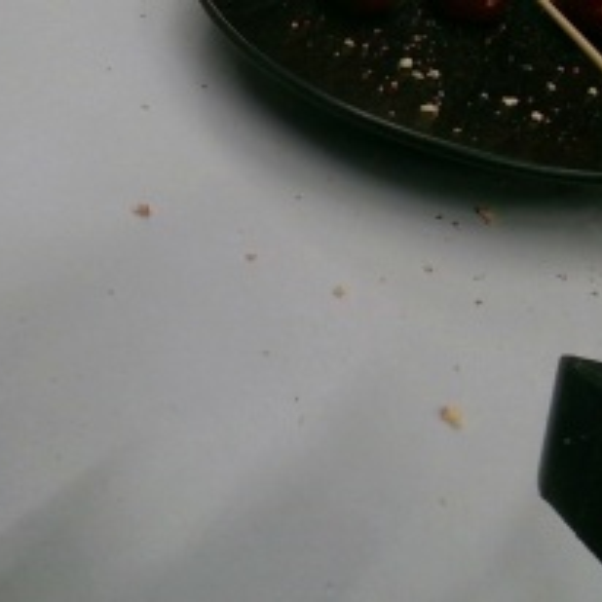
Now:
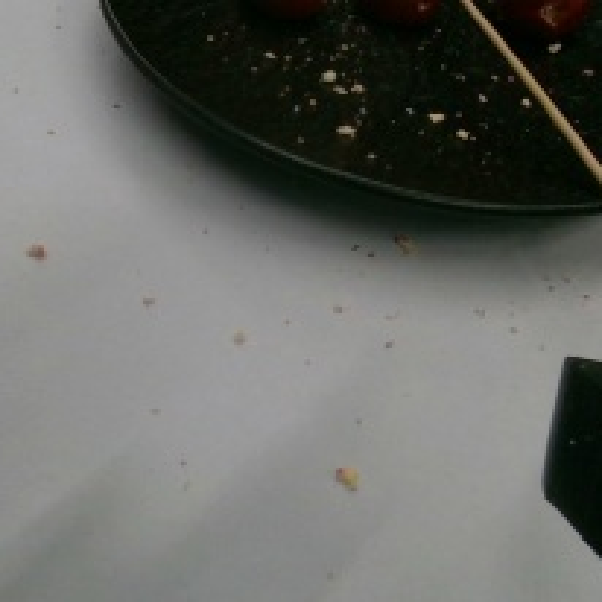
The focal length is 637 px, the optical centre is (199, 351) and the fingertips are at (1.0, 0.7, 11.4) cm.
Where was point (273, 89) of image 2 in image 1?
[356, 71]
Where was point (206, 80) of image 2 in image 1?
[293, 59]
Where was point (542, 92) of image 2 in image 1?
out of view
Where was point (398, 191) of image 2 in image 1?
[484, 156]
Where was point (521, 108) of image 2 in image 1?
[589, 96]
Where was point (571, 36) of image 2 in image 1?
out of view
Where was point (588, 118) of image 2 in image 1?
out of view
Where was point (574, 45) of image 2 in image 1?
out of view
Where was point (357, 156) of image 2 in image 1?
[443, 129]
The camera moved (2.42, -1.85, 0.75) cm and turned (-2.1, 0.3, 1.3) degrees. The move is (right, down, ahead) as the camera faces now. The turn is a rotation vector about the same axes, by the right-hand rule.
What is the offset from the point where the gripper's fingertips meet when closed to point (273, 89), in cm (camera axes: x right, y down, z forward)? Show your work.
In image 1: (356, 71)
Lens distortion: small
Corrected for the turn = (356, 71) rotated by (2.1, -0.3, -1.3) degrees = (348, 40)
Disparity in x = 348 - 273 = 75 px
Pixels from centre = 348 - 199 = 149 px
Depth = (focal length * move right - pixels from centre * move ahead) / disparity = (637 * 2.42 - 149 * 0.75) / 75 = (1541.54 - 111.75) / 75 = 1429.79 / 75 = 19.1 cm
Right of the camera = (x - centre x) * depth / focal length = (273 - 199) * 19.1 / 637 = 2.2 cm
Down from the camera = (y - centre y) * depth / focal length = (89 - 351) * 19.1 / 637 = -7.9 cm
From the fingertips = (right, down, depth) - fingertips = (2.2, -7.9, 19.1) - (1.0, 0.7, 11.4) = (1.2, -8.6, 7.7) cm
Is that point where the fingertips would close? no
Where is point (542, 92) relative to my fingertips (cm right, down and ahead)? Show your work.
In image 1: out of view, so can't triangulate
Estimated depth ≈ 18.6 cm
Right of the camera ≈ 10.1 cm
Down from the camera ≈ -7.7 cm
From the fingertips = (right, down, depth) - fingertips = (10.1, -7.7, 18.6) - (1.0, 0.7, 11.4) = (9.1, -8.4, 7.2) cm
Is that point where the fingertips would close? no
